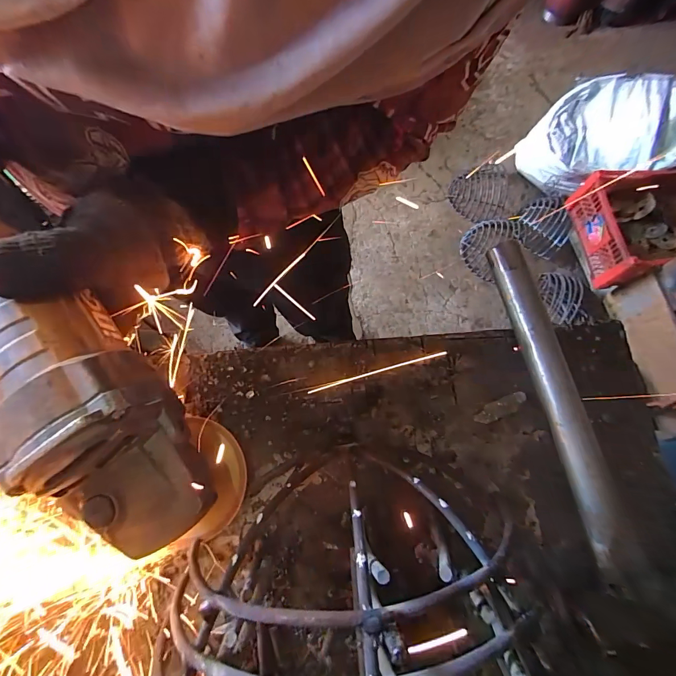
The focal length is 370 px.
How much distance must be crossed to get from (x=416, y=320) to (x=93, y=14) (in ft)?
3.784

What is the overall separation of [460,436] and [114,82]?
0.858 ft

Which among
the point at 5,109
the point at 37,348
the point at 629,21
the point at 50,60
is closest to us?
the point at 50,60

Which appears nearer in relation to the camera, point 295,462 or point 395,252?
point 295,462

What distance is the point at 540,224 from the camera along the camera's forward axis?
1247 millimetres

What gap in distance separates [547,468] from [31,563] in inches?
13.07

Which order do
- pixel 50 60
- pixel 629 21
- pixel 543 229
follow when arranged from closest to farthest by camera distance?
pixel 50 60
pixel 543 229
pixel 629 21

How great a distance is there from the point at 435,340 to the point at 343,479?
114 mm

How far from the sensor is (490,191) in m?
1.311

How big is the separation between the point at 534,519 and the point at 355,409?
0.130 metres

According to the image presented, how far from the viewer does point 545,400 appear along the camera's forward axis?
0.236m

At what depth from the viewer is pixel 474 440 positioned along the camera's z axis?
243 mm

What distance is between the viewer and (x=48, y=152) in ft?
0.777

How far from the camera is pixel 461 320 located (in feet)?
4.028

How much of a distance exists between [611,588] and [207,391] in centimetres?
26.6

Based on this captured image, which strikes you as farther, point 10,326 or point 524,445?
point 524,445

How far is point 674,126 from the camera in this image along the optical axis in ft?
3.347

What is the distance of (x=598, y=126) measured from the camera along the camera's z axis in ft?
3.597

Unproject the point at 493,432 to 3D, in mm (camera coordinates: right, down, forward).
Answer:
(103, 63, 243)

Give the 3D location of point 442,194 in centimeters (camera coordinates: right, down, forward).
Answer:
(39.1, -53.6, 136.8)

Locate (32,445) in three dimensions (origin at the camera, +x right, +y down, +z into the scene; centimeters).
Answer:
(-12.9, 4.6, 15.5)

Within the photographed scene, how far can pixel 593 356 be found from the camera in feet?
0.823
